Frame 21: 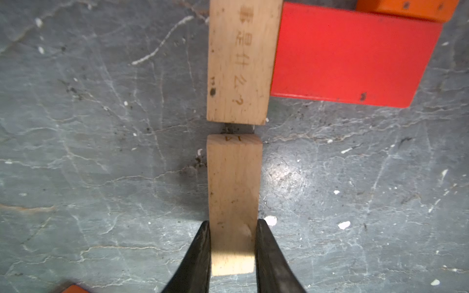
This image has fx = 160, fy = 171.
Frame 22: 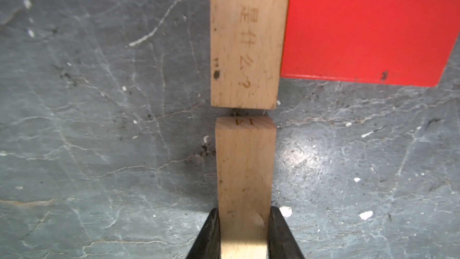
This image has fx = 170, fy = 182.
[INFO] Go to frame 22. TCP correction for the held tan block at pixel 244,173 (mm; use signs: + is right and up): [0, 35]
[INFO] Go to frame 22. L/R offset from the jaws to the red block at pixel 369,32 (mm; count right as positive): 41
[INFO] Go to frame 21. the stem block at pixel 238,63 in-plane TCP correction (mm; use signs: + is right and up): [2, 84]
